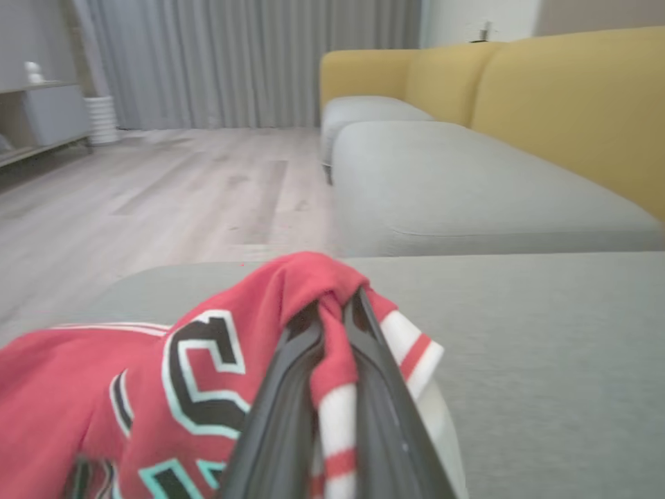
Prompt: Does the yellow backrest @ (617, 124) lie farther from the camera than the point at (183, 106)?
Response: Nope

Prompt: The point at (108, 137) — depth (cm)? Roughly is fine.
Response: 278

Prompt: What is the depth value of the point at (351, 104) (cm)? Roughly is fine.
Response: 207

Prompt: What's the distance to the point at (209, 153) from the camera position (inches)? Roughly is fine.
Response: 99

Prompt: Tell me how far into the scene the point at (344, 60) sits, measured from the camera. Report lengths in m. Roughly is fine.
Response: 2.66

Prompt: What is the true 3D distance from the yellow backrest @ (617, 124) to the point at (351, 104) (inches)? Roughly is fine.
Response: 60

